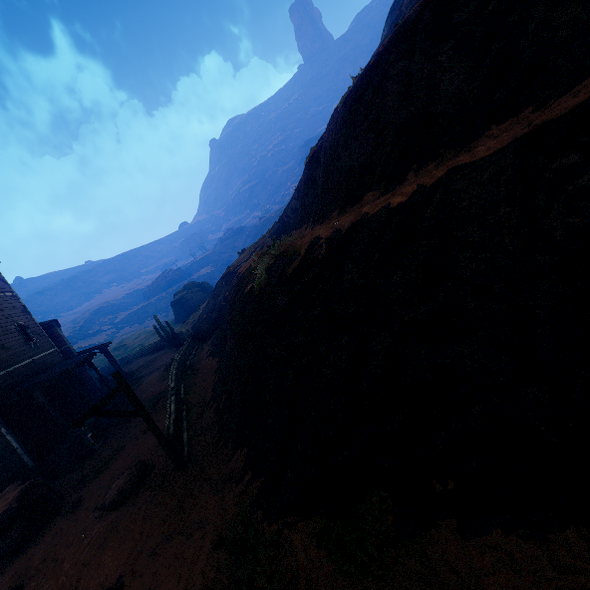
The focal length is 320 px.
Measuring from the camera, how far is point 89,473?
1161cm

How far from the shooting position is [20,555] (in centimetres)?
866

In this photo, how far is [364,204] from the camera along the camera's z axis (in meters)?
7.23

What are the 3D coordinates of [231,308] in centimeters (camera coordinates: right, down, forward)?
(-208, 44, 1035)

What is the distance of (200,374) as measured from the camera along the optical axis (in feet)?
51.3

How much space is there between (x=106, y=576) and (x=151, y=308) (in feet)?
255

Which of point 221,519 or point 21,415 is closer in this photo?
point 221,519

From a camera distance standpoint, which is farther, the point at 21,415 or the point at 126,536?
the point at 21,415

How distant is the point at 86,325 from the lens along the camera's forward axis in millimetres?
77435

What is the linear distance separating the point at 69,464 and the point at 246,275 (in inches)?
452

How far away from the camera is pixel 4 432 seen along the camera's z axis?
12.5m

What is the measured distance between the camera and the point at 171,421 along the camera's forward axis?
943 centimetres

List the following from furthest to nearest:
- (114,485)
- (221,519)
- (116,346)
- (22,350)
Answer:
(116,346) > (22,350) > (114,485) > (221,519)

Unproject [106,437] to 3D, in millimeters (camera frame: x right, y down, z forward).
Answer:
(-8961, 6721, 14822)

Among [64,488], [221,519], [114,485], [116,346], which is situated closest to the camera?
[221,519]

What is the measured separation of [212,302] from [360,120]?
2335 centimetres

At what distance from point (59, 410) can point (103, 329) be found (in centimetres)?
6742

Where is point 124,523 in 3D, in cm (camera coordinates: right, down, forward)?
(-397, 530, 723)

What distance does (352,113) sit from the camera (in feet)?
26.6

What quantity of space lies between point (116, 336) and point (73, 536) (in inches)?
2766

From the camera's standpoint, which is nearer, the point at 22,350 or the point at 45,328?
the point at 22,350

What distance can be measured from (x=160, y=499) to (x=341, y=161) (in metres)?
9.47

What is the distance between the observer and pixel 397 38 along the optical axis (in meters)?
7.27
